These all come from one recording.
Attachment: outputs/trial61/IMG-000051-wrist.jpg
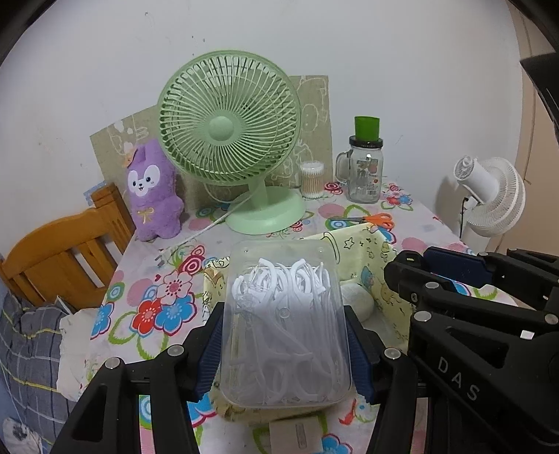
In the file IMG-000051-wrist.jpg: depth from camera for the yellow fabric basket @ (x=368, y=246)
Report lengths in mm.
253
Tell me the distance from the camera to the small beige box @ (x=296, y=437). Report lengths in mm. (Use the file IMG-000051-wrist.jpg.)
131
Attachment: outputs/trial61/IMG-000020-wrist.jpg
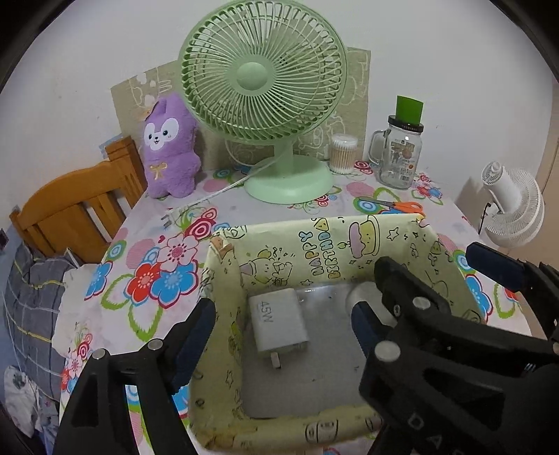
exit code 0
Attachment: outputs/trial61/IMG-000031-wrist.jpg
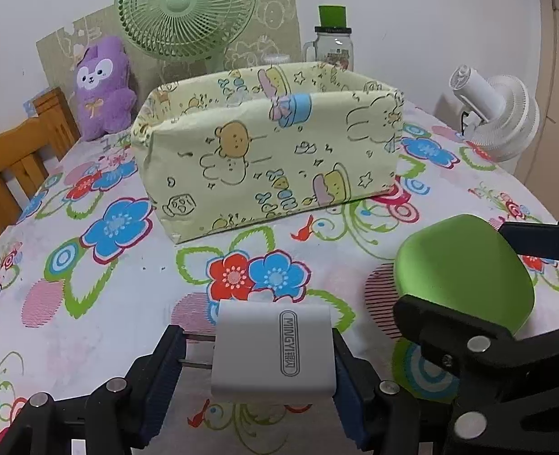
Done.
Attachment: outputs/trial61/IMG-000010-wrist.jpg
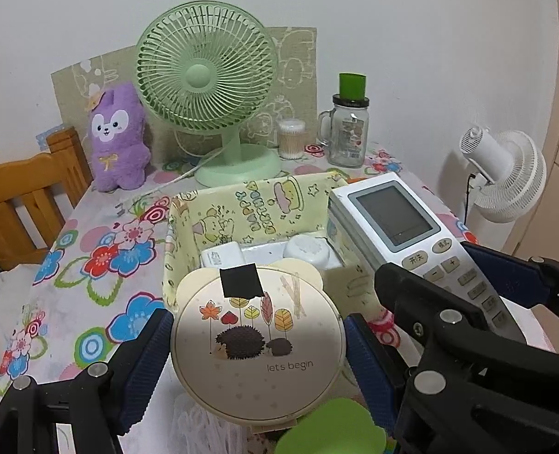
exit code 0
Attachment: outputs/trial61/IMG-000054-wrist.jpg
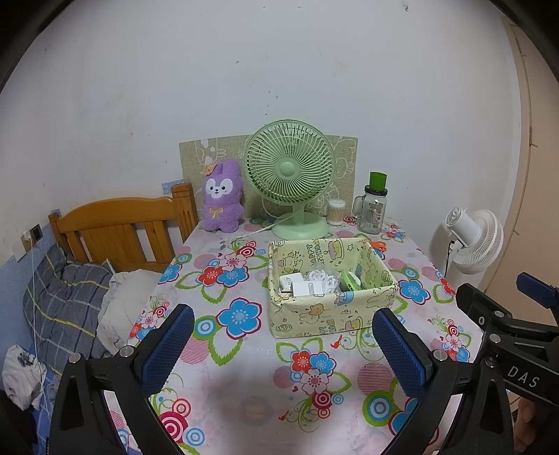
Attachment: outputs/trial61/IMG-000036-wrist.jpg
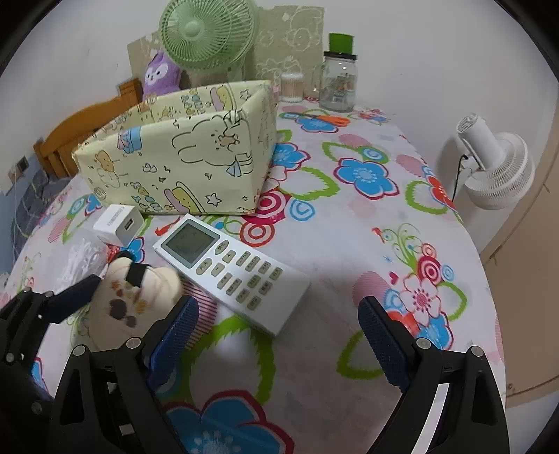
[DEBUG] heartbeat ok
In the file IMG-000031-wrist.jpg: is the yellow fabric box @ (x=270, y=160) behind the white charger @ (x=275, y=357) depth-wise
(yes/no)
Yes.
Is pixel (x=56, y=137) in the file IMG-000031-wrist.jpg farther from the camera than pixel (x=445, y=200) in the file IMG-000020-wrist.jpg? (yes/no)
Yes.
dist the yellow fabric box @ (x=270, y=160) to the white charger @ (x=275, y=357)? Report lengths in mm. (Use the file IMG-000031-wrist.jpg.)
127
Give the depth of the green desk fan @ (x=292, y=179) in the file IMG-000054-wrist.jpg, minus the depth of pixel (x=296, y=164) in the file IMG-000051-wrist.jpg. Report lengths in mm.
-83
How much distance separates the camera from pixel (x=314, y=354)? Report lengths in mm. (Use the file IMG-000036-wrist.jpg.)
119
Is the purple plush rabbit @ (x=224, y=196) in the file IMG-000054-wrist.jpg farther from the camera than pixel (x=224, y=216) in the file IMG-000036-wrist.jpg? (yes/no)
Yes.
